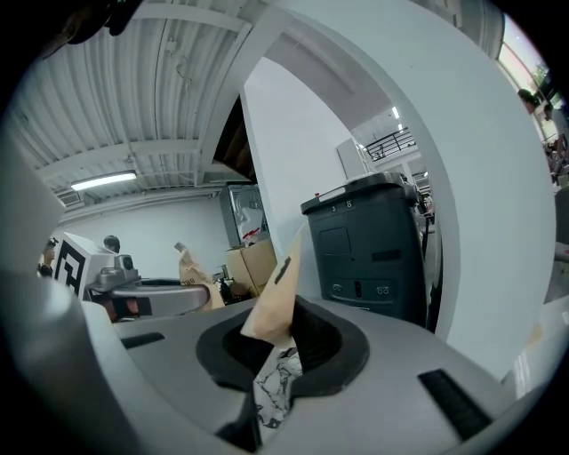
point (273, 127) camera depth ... 0.99 m
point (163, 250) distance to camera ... 2.25 m
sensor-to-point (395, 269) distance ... 0.44 m
